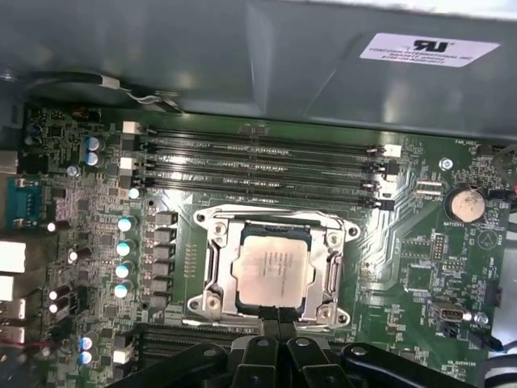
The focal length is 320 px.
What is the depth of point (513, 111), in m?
0.13
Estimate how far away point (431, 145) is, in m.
0.20
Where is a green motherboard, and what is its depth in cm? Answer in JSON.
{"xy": [420, 258], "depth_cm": 20.2}
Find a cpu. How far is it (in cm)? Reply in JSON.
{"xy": [271, 266], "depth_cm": 19.5}
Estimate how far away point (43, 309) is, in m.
0.21
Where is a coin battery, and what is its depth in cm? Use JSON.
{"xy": [464, 204], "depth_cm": 19.3}
